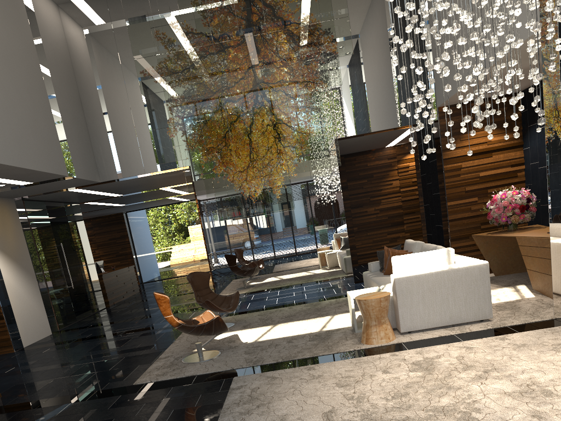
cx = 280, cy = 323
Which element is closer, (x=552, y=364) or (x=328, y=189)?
(x=552, y=364)

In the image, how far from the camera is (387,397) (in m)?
3.72

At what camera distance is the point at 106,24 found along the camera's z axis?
8.62 m

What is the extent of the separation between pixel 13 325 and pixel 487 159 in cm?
877

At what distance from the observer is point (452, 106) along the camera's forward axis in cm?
751

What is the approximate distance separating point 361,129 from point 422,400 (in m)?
6.84

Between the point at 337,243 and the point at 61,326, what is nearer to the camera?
the point at 337,243

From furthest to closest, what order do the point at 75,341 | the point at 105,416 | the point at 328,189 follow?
the point at 328,189
the point at 75,341
the point at 105,416

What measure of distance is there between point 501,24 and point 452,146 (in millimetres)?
753

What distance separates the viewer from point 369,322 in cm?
519

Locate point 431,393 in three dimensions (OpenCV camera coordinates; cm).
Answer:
(117, 53, 365)

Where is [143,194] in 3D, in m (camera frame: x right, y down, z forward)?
(-3.72, -3.53, 12.84)

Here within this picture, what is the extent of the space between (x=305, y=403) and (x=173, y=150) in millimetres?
6017

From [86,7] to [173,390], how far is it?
7.80 m

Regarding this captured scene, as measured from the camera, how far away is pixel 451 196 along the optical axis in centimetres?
779

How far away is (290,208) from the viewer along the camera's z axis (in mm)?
8355

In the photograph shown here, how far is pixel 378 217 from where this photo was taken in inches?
476

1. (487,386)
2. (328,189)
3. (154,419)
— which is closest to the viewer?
(487,386)

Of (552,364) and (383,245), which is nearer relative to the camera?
(552,364)

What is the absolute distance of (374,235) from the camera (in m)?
12.2

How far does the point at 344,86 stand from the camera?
874 cm

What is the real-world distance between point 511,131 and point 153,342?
6.60 meters

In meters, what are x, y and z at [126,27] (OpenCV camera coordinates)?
(-2.53, -4.89, 7.79)
